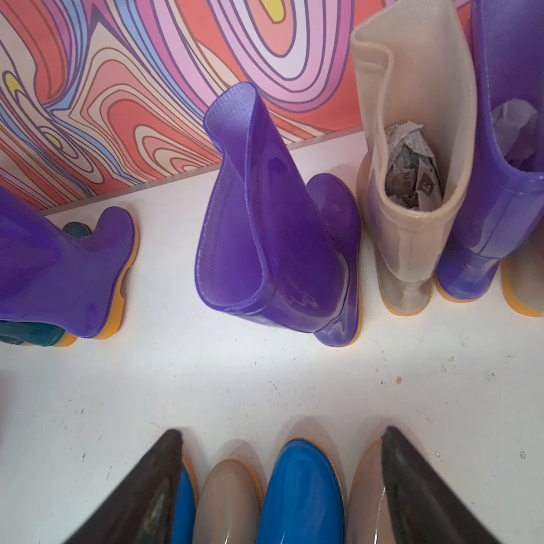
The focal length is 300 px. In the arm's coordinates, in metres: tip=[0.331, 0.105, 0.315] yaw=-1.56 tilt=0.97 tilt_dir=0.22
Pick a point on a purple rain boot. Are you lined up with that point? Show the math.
Purple rain boot: at (281, 231)
Spot straight below the gripper: (361, 440)
Offset right in the picture ≈ -0.018 m
Offset up in the picture ≈ 0.110 m
Picture right, in the arm's axes = (cos(yaw), sin(yaw)) = (cos(-1.56), sin(-1.56)) = (0.011, -1.000)
Picture up, in the arm's axes = (-sin(yaw), cos(yaw)) = (1.000, 0.011)
Move = offset right × picture right + offset up × picture up = -0.018 × (0.011, -1.000) + 0.110 × (1.000, 0.011) = (0.110, 0.019) m
New position = tip + move = (0.331, 0.105) + (0.110, 0.019) = (0.441, 0.124) m
Distance to move = √(0.110² + 0.019²) = 0.112 m
Lined up (within 0.02 m)? 0.112 ≥ 0.02, so no
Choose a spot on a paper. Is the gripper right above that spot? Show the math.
Paper: at (414, 189)
Spot straight below the gripper: (361, 440)
Offset right in the picture ≈ 0.075 m
Offset up in the picture ≈ 0.169 m
Picture right, in the arm's axes = (cos(yaw), sin(yaw)) = (cos(-1.56), sin(-1.56)) = (0.011, -1.000)
Picture up, in the arm's axes = (-sin(yaw), cos(yaw)) = (1.000, 0.011)
Move = offset right × picture right + offset up × picture up = 0.075 × (0.011, -1.000) + 0.169 × (1.000, 0.011) = (0.170, -0.073) m
New position = tip + move = (0.331, 0.105) + (0.170, -0.073) = (0.501, 0.032) m
Distance to move = √(0.170² + (-0.073)²) = 0.185 m
Lined up (within 0.02 m)? 0.185 ≥ 0.02, so no
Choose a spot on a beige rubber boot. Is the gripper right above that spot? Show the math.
Beige rubber boot: at (411, 53)
Spot straight below the gripper: (361, 440)
Offset right in the picture ≈ 0.079 m
Offset up in the picture ≈ 0.229 m
Picture right, in the arm's axes = (cos(yaw), sin(yaw)) = (cos(-1.56), sin(-1.56)) = (0.011, -1.000)
Picture up, in the arm's axes = (-sin(yaw), cos(yaw)) = (1.000, 0.011)
Move = offset right × picture right + offset up × picture up = 0.079 × (0.011, -1.000) + 0.229 × (1.000, 0.011) = (0.230, -0.076) m
New position = tip + move = (0.331, 0.105) + (0.230, -0.076) = (0.561, 0.029) m
Distance to move = √(0.230² + (-0.076)²) = 0.242 m
Lined up (within 0.02 m)? 0.242 ≥ 0.02, so no
